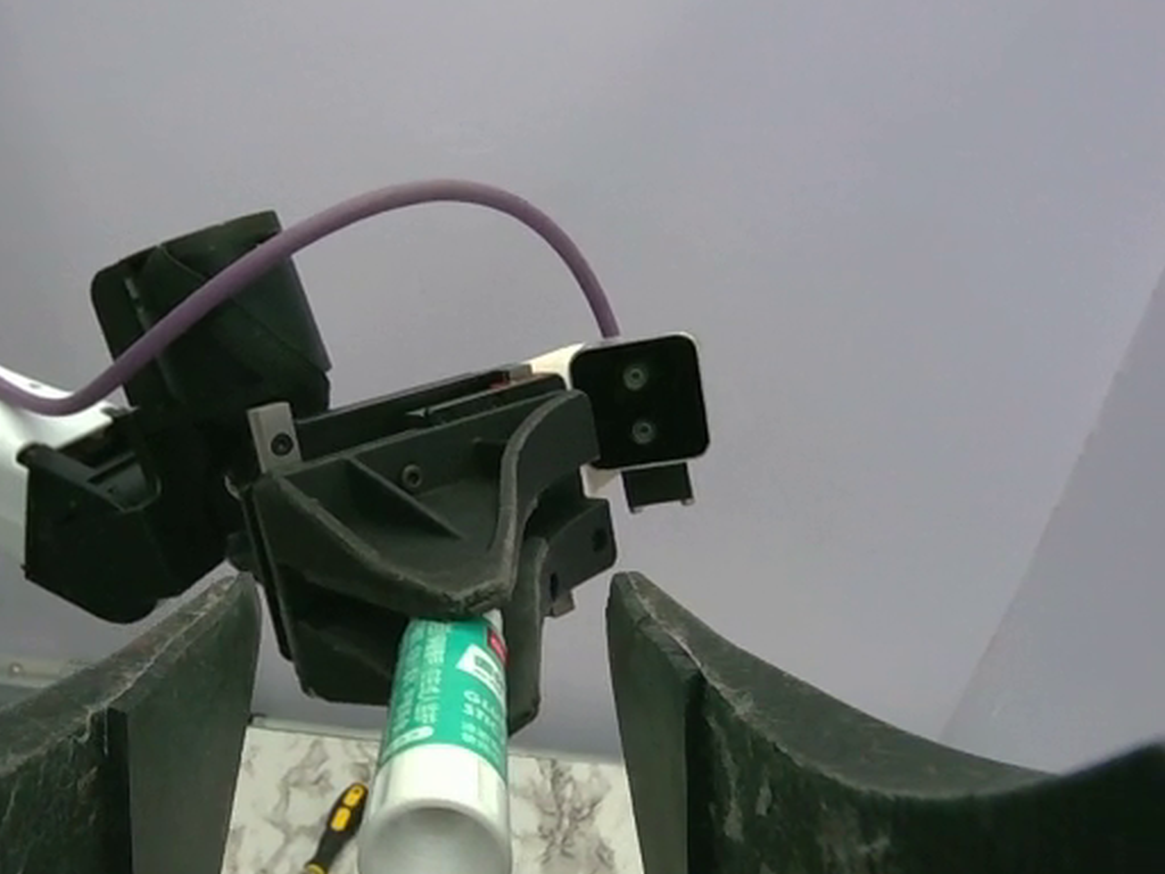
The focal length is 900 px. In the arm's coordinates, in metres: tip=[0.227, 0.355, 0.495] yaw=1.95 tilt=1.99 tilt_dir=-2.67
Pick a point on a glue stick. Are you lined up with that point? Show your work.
Glue stick: pixel (438, 822)
Going straight down, the gripper lands at: (422, 638)
Gap right in the image ≈ 0.003 m
Gap up in the image ≈ -0.046 m
Image right, in the arm's axes = (cos(yaw), sin(yaw)) = (cos(1.95), sin(1.95)) = (-0.370, 0.929)
Image up, in the arm's axes = (-sin(yaw), cos(yaw)) = (-0.929, -0.370)
Move = gap right × image right + gap up × image up = 0.003 × (-0.370, 0.929) + (-0.046) × (-0.929, -0.370) = (0.042, 0.020) m
Goal = tip + move = (0.227, 0.355) + (0.042, 0.020) = (0.269, 0.375) m
Distance to move = √(0.042² + 0.020²) = 0.047 m
Lined up (within 0.02 m)? 0.047 ≥ 0.02, so no
